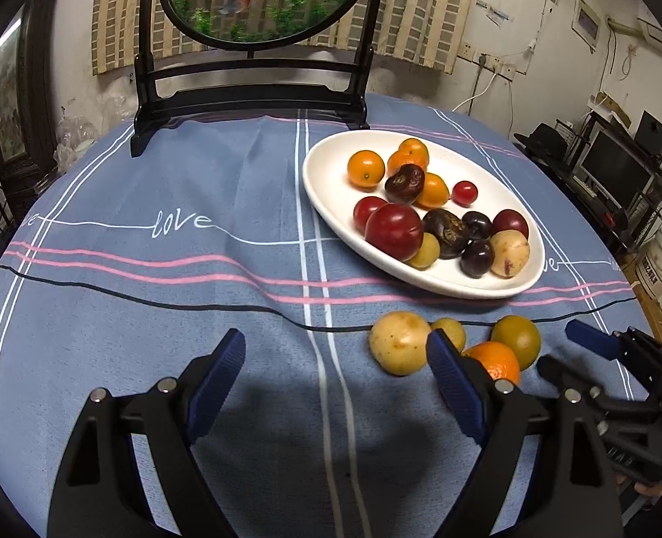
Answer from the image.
- depth of the blue-grey cloth @ (160, 265): 169mm.
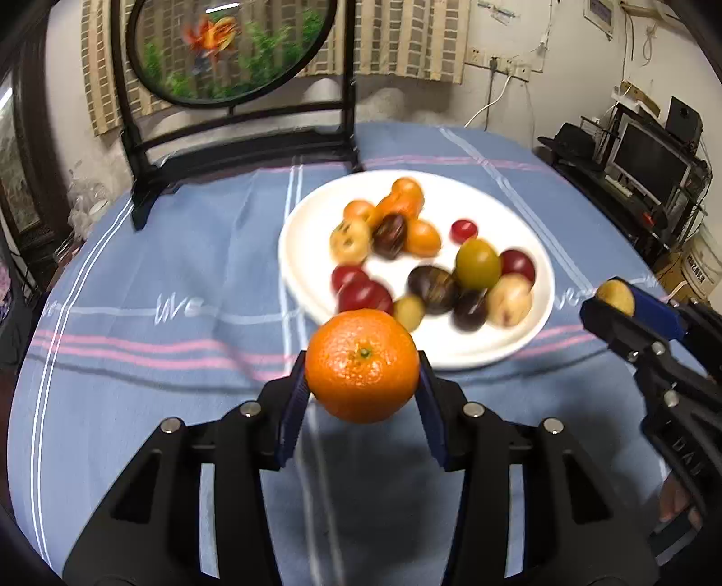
- depth of pixel (229, 103): 290mm.
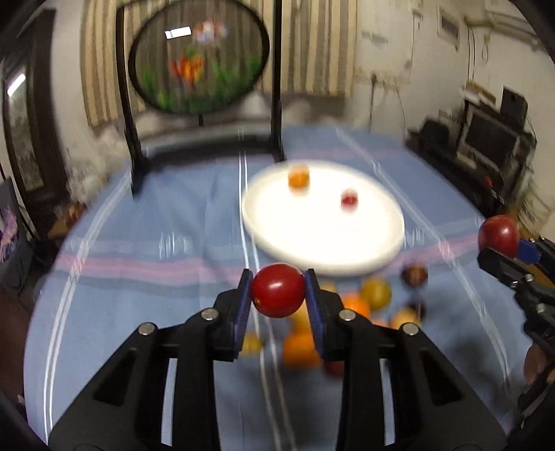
- depth of the blue striped tablecloth @ (145, 243): 281mm.
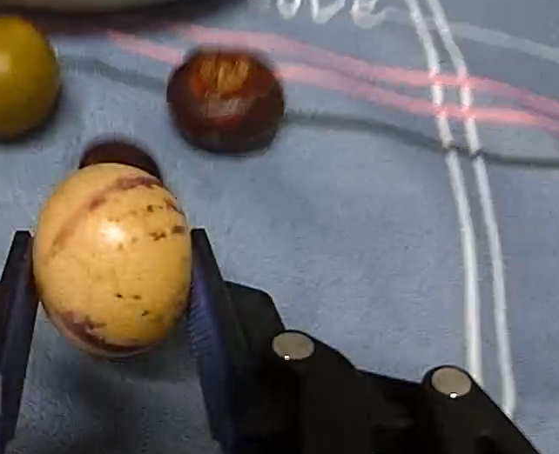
- depth of the cloth @ (555, 240): 195mm.
